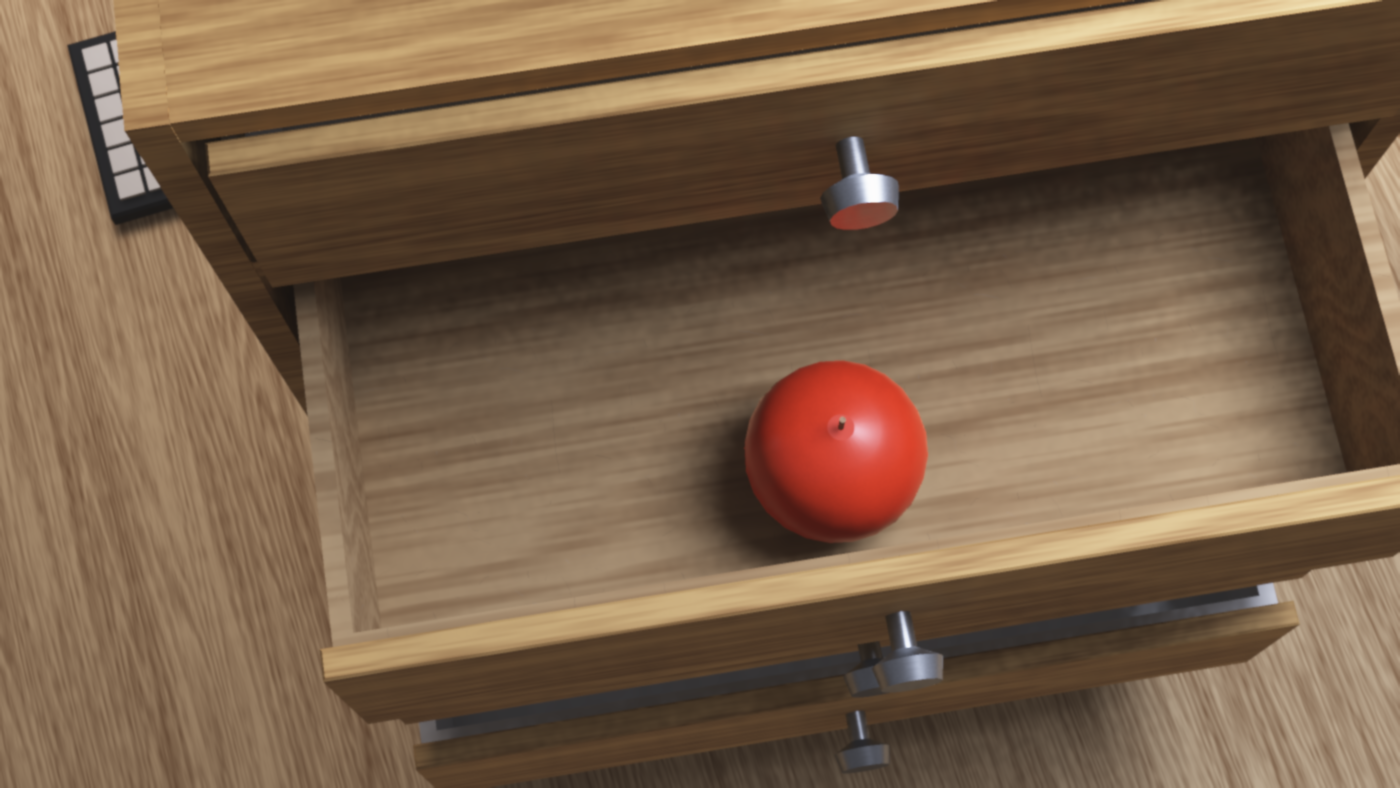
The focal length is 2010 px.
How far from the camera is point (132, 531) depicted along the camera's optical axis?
1.233 metres

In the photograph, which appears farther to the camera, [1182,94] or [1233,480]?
[1233,480]

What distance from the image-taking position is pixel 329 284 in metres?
0.837

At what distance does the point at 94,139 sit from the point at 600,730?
58.2 cm

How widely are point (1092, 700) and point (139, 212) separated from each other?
668 millimetres

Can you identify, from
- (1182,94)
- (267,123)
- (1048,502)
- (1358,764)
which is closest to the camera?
(267,123)

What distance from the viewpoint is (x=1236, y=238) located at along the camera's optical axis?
882 mm

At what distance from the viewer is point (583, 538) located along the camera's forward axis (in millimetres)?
842

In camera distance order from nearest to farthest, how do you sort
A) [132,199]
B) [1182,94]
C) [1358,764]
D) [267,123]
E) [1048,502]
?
[267,123] < [1182,94] < [1048,502] < [1358,764] < [132,199]

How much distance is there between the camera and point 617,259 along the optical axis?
2.888ft

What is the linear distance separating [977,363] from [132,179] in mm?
652

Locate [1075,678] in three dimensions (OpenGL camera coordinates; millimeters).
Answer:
(190, -144, -1021)

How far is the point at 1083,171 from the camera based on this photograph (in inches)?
35.12

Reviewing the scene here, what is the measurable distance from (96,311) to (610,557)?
570 mm

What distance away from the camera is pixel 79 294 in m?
1.280

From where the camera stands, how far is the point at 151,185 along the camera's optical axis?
50.58 inches

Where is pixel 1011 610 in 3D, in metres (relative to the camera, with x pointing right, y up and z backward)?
(0.126, -0.087, -0.813)

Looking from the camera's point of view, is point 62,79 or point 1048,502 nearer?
point 1048,502

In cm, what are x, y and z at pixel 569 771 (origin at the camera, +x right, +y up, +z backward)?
(-6.8, -19.5, -104.2)

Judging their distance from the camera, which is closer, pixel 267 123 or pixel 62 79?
pixel 267 123

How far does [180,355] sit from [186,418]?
0.138 feet

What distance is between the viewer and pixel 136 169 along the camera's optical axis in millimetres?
1291

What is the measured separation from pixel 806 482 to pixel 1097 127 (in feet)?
0.575
